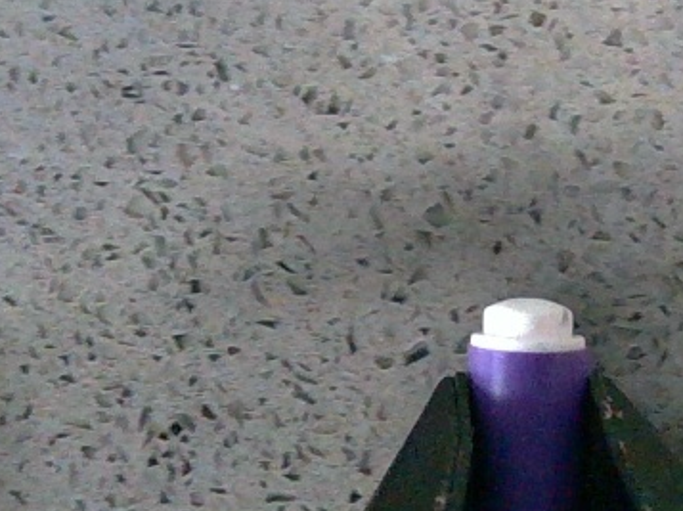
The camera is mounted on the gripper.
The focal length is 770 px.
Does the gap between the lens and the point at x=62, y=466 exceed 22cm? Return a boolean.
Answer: false
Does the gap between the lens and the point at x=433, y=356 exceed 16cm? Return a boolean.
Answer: false
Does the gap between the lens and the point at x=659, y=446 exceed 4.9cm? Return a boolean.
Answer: true
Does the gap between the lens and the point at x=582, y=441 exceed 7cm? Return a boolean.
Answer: true
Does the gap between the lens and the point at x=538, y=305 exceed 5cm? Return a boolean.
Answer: true
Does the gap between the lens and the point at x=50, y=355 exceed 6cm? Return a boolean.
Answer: true
